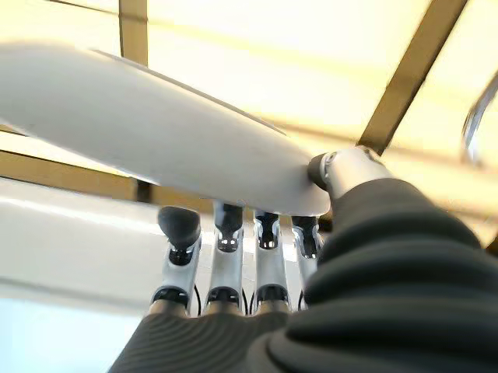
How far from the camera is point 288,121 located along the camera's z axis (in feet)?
1.849

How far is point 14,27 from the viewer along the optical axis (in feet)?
1.567

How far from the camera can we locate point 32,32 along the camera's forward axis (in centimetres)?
48.0

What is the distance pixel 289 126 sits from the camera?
0.570m
